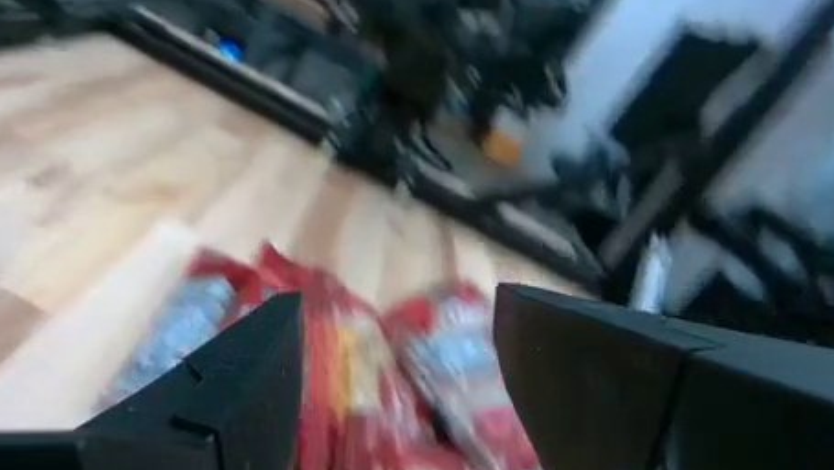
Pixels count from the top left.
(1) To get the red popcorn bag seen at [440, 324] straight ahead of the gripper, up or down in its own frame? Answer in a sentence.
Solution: In the end effector's frame, the vertical direction toward the red popcorn bag seen at [440, 324] is down.
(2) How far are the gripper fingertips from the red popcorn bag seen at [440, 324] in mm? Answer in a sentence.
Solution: The straight-line distance between the gripper tips and the red popcorn bag seen at [440, 324] is 383 mm.
